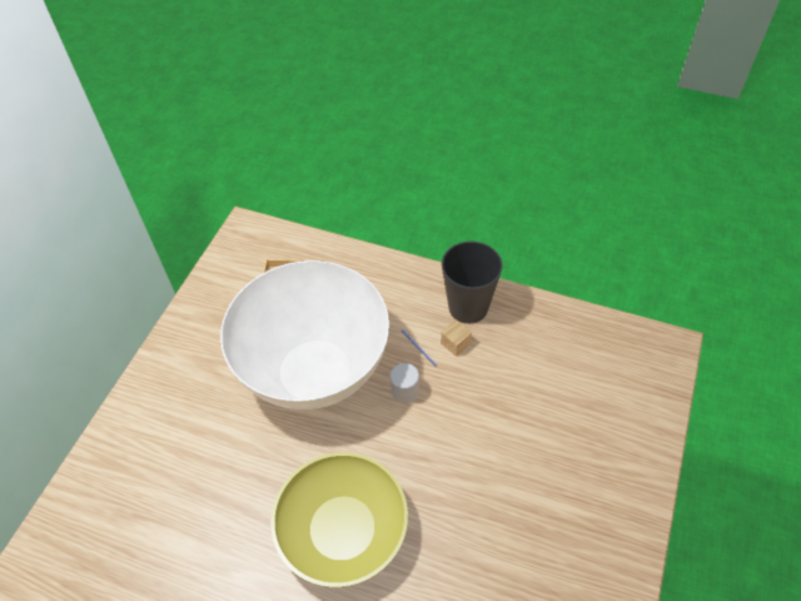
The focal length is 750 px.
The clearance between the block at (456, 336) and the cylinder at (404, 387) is 2.9 in.
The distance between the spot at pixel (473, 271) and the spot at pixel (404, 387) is 8.8 in.
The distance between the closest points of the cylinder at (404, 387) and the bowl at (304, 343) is 1.0 in.
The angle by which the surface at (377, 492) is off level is 37 degrees.
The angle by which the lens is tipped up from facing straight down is 36 degrees.
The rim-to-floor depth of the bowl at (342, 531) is 1.6 in.
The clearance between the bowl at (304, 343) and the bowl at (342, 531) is 2.4 in.
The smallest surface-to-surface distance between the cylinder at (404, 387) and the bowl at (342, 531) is 4.4 in.
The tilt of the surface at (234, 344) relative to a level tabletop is 70 degrees.
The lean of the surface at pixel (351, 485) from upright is 57 degrees.
